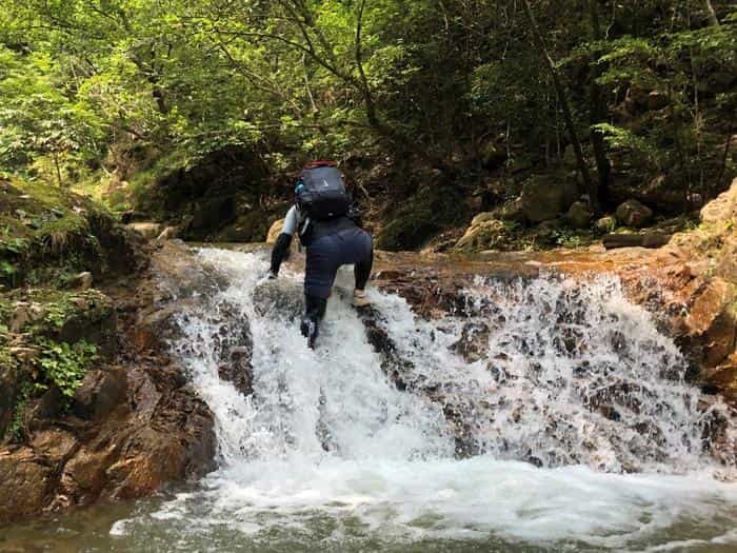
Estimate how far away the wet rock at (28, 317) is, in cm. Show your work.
Edge pixels: (10, 315), (43, 315)
True size ~ 26.6 cm
Apparent size = 43 - 10 = 33 px
Focal length ~ 610 px
Depth = focal length * true size / apparent size = 610 * 26.6 / 33 = 491.7 cm
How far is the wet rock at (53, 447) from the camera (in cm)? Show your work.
Edge pixels: (29, 443), (78, 443)
True size ~ 37.9 cm
Apparent size = 78 - 29 = 49 px
Depth = focal length * true size / apparent size = 610 * 37.9 / 49 = 471.8 cm
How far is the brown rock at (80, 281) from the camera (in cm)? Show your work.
Edge pixels: (71, 280), (93, 280)
True size ~ 21.5 cm
Apparent size = 93 - 71 = 22 px
Depth = focal length * true size / apparent size = 610 * 21.5 / 22 = 596.1 cm
